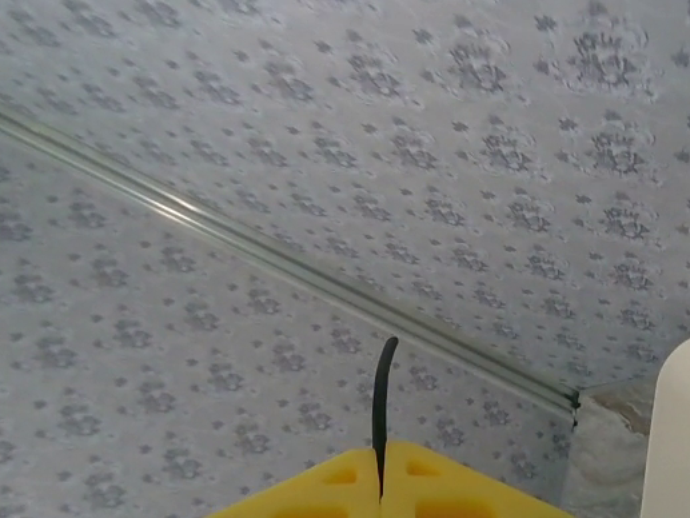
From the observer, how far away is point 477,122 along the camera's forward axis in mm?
429

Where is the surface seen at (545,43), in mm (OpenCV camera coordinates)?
(136, -146, 349)

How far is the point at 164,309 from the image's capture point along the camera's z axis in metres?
0.697

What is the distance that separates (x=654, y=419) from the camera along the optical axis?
0.503 meters

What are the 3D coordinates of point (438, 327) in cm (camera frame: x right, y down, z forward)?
(14.0, 10.3, 77.3)

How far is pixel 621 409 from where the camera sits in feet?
2.187

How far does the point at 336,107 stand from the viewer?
1.573 feet

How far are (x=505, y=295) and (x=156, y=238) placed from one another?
471 millimetres

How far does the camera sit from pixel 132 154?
2.263 ft

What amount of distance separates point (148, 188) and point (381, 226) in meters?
0.335

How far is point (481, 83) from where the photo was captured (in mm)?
396

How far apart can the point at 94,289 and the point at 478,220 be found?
48.7 centimetres

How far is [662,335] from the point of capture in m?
0.582

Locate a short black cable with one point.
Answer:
[381,389]

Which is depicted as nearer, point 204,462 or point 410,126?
point 410,126

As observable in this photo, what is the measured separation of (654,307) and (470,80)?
337 millimetres

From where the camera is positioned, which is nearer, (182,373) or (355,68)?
(355,68)

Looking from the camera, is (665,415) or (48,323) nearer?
(665,415)
